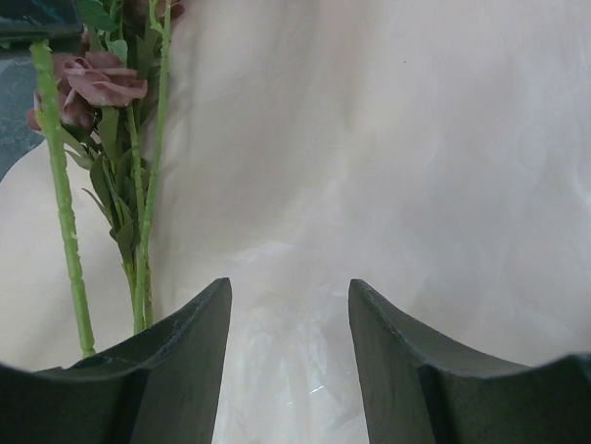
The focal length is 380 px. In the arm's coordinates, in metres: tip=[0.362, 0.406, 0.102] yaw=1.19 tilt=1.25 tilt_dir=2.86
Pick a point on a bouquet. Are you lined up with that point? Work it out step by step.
Bouquet: pixel (97, 97)
Going straight down, the gripper lands at: (330, 321)
Gap right in the picture ≈ -0.150 m
Gap up in the picture ≈ 0.153 m
Picture right, in the arm's axes = (cos(yaw), sin(yaw)) = (cos(1.19), sin(1.19)) = (0.372, 0.928)
Picture up, in the arm's axes = (-sin(yaw), cos(yaw)) = (-0.928, 0.372)
Move = gap right · picture right + gap up · picture up = -0.150 · (0.372, 0.928) + 0.153 · (-0.928, 0.372) = (-0.198, -0.082) m
Target = tip + move = (0.362, 0.406) + (-0.198, -0.082) = (0.164, 0.324) m
Distance to move = √((-0.198)² + (-0.082)²) = 0.214 m
Lined up (within 0.02 m)? 0.214 ≥ 0.02, so no
